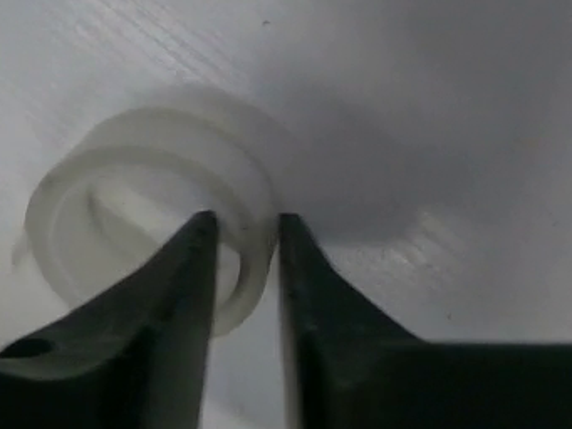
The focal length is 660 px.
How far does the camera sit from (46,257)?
0.158m

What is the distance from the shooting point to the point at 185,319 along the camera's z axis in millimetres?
119

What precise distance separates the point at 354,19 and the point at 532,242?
0.201 ft

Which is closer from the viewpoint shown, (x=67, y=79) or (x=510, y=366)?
(x=510, y=366)

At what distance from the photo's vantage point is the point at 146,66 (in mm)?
135

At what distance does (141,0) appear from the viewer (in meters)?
0.129

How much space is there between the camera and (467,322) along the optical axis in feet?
0.510

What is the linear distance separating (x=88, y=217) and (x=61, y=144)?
0.018m

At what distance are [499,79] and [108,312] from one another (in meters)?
0.084

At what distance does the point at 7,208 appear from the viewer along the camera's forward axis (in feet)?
0.523

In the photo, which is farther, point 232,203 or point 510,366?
point 232,203

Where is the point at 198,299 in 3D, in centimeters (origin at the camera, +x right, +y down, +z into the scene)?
(-1.8, 1.7, 13.8)

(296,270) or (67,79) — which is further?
(67,79)

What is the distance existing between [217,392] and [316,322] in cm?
9.8

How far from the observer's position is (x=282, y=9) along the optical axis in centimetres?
12.5

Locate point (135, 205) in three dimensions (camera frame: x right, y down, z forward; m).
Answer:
(-0.034, -0.002, 0.150)

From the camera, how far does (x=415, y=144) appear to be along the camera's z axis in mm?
136

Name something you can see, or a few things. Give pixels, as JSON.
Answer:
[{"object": "clear tape ring", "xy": [123, 188]}]
